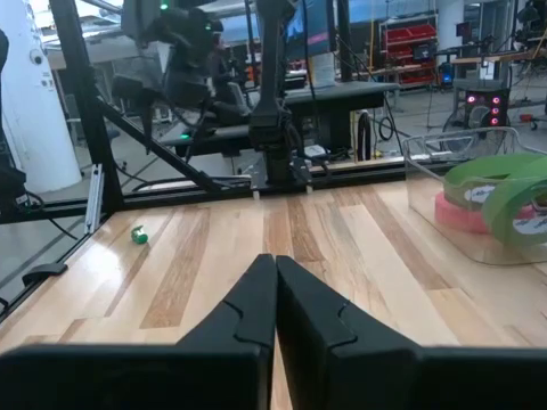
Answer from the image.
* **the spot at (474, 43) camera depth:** 4.7 m
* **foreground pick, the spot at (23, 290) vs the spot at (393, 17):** the spot at (23, 290)
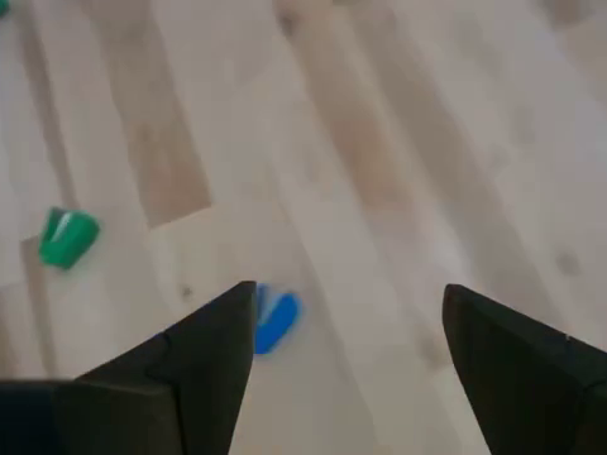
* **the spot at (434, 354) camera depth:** 0.2 m
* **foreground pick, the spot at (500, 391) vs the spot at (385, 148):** the spot at (500, 391)
